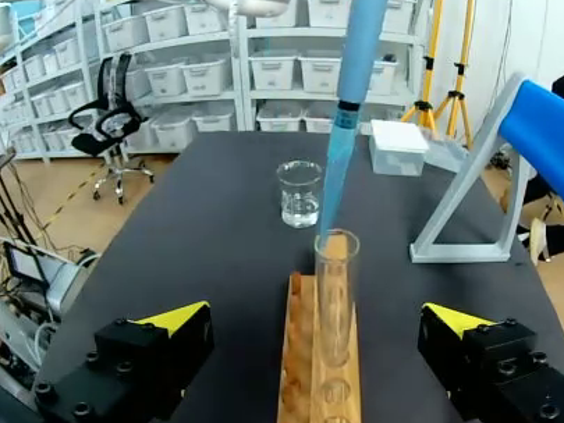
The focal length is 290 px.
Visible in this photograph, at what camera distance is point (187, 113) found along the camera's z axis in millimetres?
2124

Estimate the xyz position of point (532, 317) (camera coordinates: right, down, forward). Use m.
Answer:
(0.323, 0.146, 0.262)

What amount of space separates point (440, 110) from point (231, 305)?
6.485 feet

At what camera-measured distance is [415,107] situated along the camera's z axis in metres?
1.578

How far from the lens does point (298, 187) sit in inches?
15.59

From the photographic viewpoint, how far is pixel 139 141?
2.201 meters

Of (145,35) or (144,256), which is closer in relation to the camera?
(144,256)

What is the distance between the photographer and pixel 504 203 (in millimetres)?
1561

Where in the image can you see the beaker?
(300,192)

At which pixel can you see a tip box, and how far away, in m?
[400,146], 0.513 m

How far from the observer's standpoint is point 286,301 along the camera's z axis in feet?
1.132

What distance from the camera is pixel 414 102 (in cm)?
168.5

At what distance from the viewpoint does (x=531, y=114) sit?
18.6cm

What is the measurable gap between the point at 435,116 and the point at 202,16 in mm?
1721

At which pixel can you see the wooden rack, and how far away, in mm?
[320, 387], 183 mm

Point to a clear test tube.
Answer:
(337, 295)

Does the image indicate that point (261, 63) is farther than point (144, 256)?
Yes

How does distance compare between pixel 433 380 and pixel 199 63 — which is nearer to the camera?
pixel 433 380

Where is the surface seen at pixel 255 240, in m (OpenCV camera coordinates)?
(-0.039, 0.042, 0.432)

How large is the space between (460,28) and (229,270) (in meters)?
2.370

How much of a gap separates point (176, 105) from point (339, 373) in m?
2.505
